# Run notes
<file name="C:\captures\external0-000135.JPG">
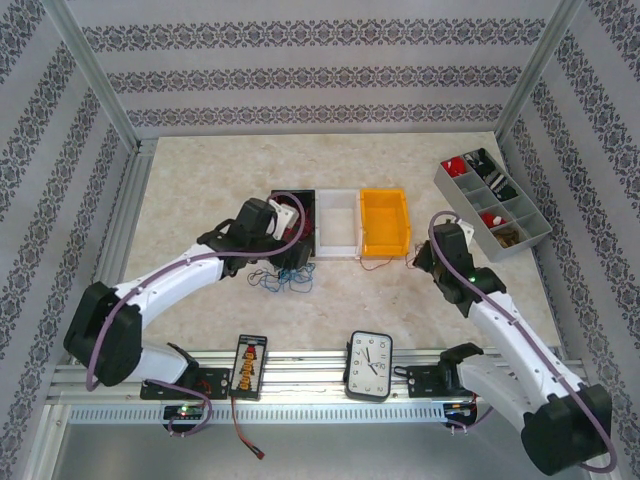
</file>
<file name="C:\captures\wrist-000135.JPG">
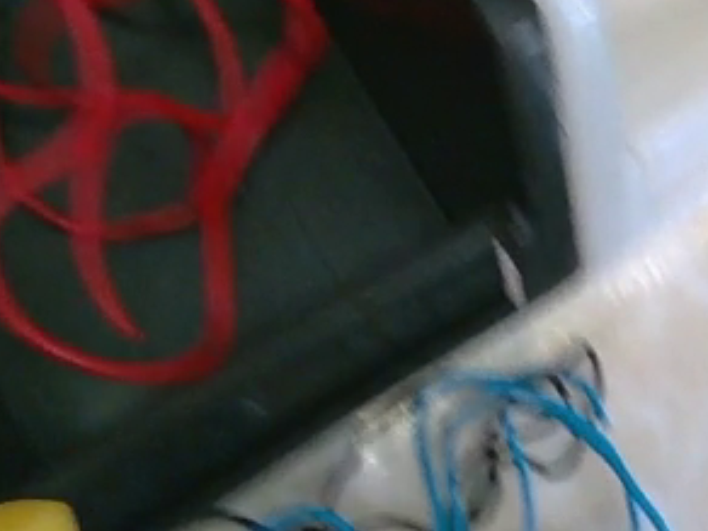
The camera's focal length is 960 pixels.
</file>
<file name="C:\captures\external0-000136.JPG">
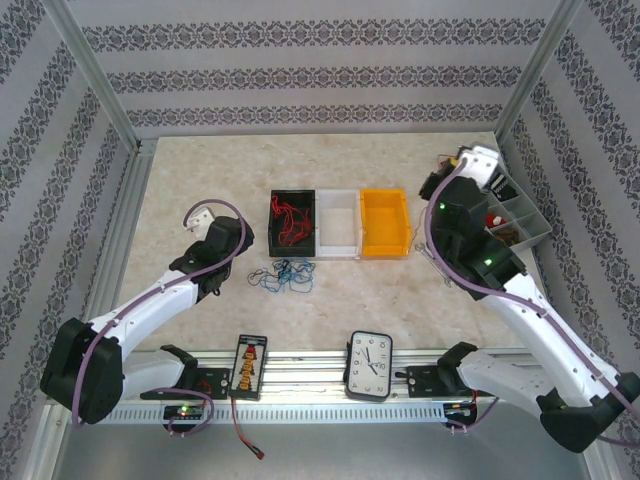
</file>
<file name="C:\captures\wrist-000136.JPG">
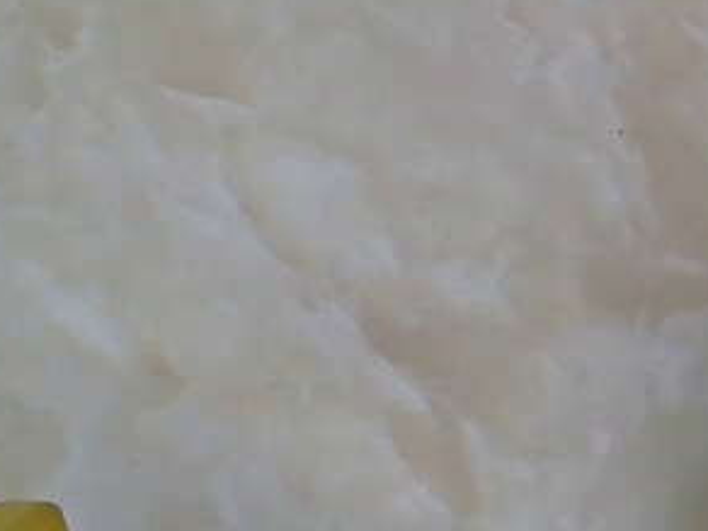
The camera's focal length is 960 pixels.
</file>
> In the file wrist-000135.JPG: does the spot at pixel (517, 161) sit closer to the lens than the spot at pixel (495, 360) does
yes
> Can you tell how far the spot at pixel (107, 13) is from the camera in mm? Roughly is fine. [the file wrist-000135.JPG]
221 mm
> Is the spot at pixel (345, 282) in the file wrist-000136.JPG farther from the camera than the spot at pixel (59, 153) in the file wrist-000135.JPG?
yes
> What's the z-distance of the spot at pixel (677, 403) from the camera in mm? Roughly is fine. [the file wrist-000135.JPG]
216 mm
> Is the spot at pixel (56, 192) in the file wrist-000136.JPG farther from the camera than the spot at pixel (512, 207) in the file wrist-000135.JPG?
yes
